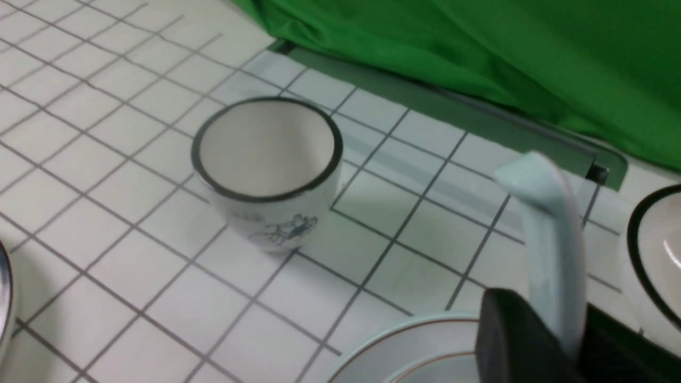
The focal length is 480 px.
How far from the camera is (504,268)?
11.21 inches

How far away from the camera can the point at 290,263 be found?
0.29 m

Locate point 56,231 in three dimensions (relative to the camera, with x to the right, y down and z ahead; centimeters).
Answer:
(-18.4, 1.9, 30.3)

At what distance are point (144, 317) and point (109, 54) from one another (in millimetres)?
255

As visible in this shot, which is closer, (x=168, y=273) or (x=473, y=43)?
(x=168, y=273)

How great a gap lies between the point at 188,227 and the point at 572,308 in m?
0.25

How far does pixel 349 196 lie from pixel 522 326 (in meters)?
0.23

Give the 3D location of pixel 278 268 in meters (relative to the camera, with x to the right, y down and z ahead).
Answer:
(-0.043, 0.041, 0.286)

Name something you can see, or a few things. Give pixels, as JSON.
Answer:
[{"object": "black-rimmed bowl", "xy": [652, 255]}, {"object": "handle", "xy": [548, 229]}]

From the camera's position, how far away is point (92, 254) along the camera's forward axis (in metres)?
0.29

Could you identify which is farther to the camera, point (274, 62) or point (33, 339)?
point (274, 62)

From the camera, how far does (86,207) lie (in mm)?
314

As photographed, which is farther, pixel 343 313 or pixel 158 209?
pixel 158 209

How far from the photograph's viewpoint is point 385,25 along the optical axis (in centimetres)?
41.0

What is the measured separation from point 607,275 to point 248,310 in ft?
0.68

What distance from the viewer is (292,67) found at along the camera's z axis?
1.312 feet

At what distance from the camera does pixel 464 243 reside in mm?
295

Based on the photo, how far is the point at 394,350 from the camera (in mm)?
244
